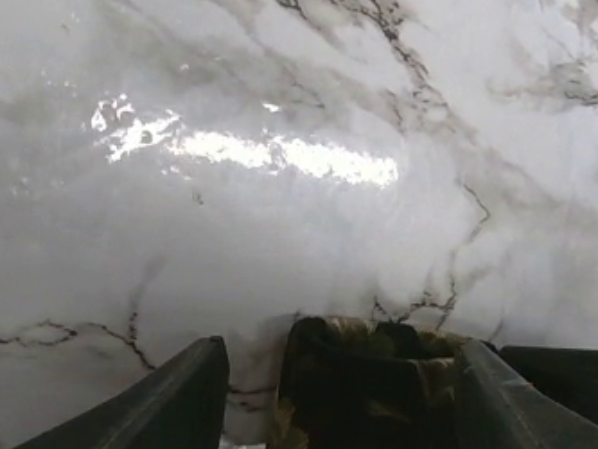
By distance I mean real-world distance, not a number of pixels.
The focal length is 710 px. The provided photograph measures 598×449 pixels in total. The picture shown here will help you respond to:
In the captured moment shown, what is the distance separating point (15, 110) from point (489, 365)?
0.099m

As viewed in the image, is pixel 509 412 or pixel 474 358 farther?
pixel 474 358

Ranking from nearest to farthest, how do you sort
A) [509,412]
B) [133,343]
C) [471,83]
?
1. [509,412]
2. [133,343]
3. [471,83]

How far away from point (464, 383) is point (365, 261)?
0.182 ft

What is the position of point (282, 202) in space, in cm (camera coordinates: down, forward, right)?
(-0.5, 17.0, -0.4)

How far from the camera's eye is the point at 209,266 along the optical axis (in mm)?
161

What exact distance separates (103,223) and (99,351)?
27 millimetres

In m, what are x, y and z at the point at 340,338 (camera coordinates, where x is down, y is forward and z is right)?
(0.028, 0.174, 0.010)

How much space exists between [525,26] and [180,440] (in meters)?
0.160

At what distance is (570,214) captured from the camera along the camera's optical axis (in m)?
0.229

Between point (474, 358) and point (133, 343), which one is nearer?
point (474, 358)

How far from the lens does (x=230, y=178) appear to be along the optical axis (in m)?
0.162

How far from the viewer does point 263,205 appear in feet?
0.548

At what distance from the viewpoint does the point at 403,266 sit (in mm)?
192

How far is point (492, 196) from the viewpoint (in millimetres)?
208

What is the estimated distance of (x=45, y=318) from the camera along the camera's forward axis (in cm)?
14.4

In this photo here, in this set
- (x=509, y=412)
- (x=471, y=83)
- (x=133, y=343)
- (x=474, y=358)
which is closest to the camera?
(x=509, y=412)

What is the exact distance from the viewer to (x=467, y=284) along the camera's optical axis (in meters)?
0.206

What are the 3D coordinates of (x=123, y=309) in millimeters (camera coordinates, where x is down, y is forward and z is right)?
(18, 152, -37)

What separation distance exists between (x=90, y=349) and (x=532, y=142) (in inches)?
5.64

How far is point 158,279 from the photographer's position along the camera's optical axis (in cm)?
15.5
